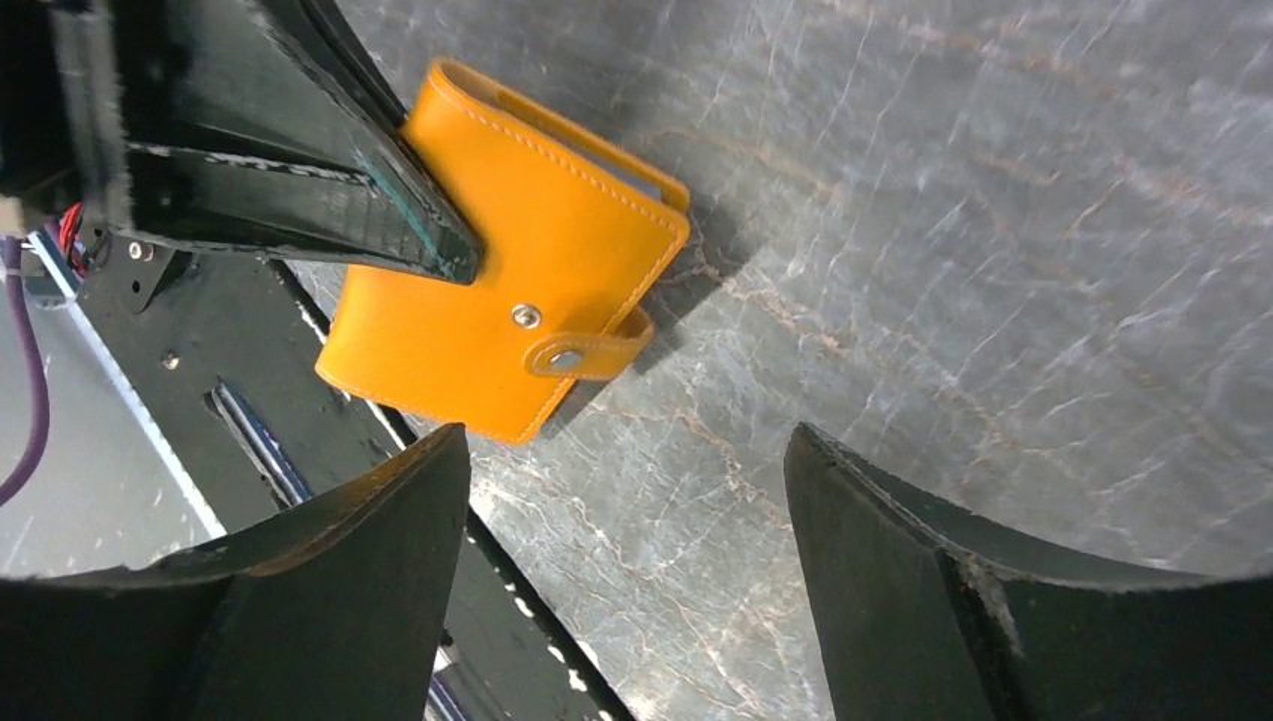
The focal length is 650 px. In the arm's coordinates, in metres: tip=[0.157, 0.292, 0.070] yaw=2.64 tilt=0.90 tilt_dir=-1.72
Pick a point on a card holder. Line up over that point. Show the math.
Card holder: pixel (466, 353)
Spot straight below the gripper: (711, 401)
Gap right in the image ≈ -0.064 m
Gap up in the image ≈ 0.016 m
Image right, in the arm's axes = (cos(yaw), sin(yaw)) = (cos(2.64), sin(2.64)) = (-0.877, 0.481)
Image up, in the arm's axes = (-sin(yaw), cos(yaw)) = (-0.481, -0.877)
Move = gap right × image right + gap up × image up = -0.064 × (-0.877, 0.481) + 0.016 × (-0.481, -0.877) = (0.048, -0.045) m
Target = tip + move = (0.157, 0.292) + (0.048, -0.045) = (0.205, 0.247) m
Distance to move = √(0.048² + (-0.045)²) = 0.066 m
Lined up before the move (within 0.02 m)? 0.066 ≥ 0.02, so no
